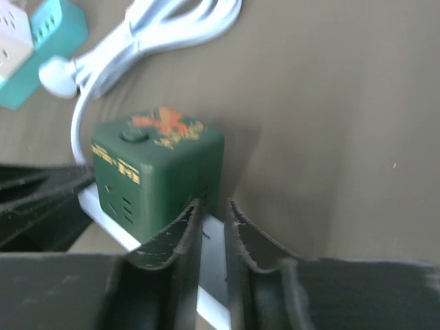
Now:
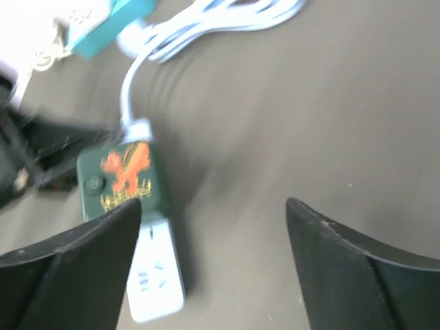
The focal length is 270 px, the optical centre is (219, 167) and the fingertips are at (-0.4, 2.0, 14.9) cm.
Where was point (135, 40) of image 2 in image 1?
[59, 77]
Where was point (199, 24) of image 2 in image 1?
[133, 46]
